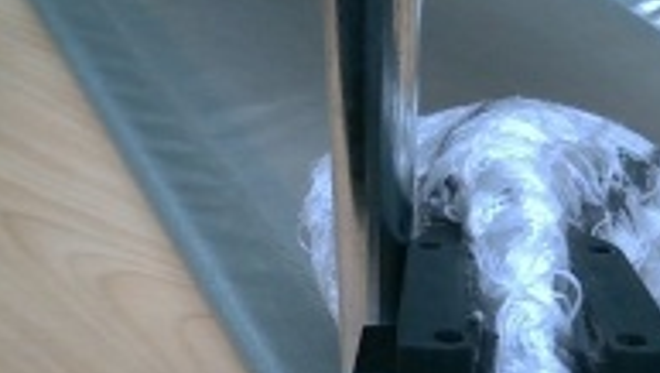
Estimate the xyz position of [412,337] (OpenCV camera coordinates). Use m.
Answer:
(0.009, 0.016, 0.079)

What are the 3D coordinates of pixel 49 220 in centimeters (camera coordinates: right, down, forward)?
(-8.6, 1.1, 24.7)

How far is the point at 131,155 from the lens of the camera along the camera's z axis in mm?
274

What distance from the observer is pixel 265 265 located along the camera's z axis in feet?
0.751

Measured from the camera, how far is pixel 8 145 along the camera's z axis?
0.280 metres

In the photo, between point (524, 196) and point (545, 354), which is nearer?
point (545, 354)

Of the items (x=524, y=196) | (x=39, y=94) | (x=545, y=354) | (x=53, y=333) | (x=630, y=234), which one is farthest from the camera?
(x=39, y=94)

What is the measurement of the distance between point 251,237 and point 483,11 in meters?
0.192

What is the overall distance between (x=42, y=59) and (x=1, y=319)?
0.474 feet

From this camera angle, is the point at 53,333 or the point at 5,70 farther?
the point at 5,70

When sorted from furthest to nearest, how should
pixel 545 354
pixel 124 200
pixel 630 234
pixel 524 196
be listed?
pixel 124 200 > pixel 630 234 > pixel 524 196 > pixel 545 354

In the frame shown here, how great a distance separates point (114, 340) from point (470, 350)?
0.496 ft

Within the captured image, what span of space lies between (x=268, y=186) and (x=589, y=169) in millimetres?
147

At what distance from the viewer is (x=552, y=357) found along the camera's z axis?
0.263 feet

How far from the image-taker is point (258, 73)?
1.044ft

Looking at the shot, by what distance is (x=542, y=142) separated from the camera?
0.125 metres

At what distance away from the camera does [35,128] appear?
0.948 feet

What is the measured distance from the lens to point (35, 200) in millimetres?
256

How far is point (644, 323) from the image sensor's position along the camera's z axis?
0.254 ft

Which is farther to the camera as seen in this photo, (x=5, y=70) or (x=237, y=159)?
(x=5, y=70)

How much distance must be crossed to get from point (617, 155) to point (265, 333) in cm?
11.1

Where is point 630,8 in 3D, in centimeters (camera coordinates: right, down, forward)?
(15.5, -9.2, 37.4)

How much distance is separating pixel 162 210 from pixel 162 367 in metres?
0.065
